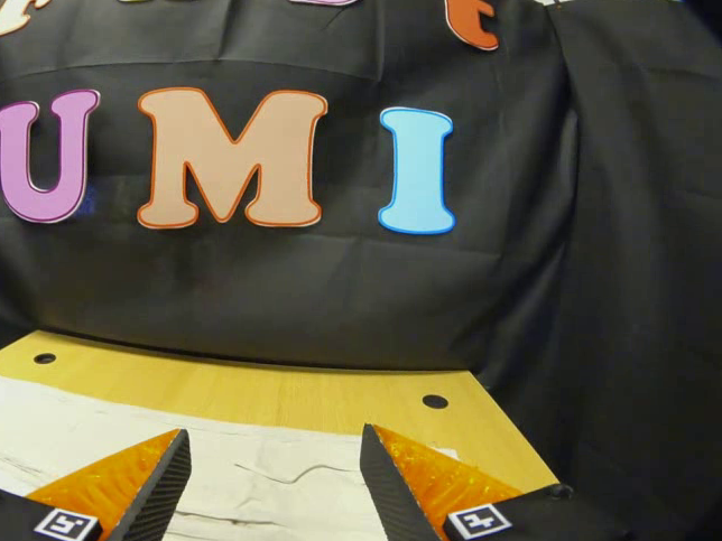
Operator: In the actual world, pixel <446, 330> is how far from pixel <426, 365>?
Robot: 4.1in
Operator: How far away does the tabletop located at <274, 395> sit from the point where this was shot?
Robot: 24.0in
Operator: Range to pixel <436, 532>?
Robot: 2.8in
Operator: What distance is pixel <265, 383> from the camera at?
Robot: 25.3in
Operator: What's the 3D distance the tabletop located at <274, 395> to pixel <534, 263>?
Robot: 26.9in
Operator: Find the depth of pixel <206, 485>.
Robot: 13.2in
